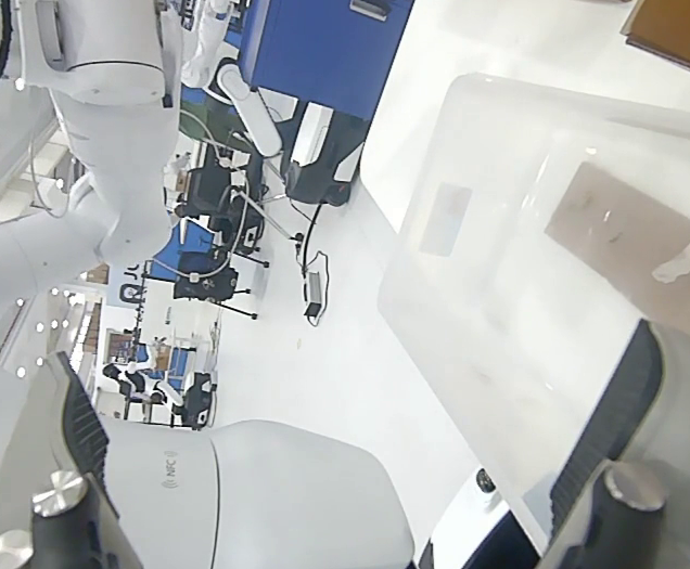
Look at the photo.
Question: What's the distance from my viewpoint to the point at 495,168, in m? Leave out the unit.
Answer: 0.425

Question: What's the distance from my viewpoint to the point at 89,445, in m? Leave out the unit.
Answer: 0.095

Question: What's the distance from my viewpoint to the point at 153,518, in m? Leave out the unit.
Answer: 0.393

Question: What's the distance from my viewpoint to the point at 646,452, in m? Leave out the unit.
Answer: 0.077

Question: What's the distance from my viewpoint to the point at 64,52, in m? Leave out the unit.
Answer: 0.392

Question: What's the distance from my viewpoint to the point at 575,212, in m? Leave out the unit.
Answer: 0.386

